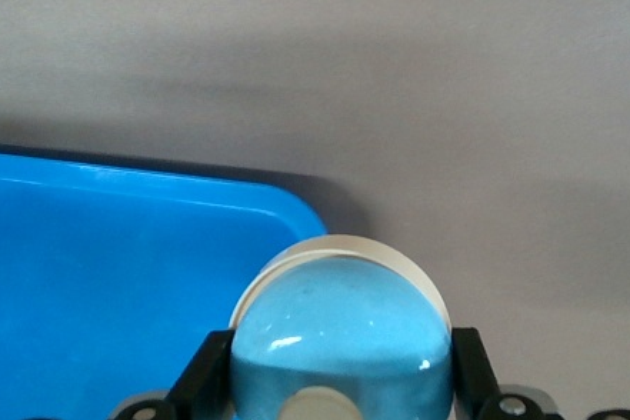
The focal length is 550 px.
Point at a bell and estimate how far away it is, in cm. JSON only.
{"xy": [347, 356], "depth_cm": 12.1}
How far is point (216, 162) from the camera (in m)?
0.297
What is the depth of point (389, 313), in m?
0.128
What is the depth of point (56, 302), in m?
0.330
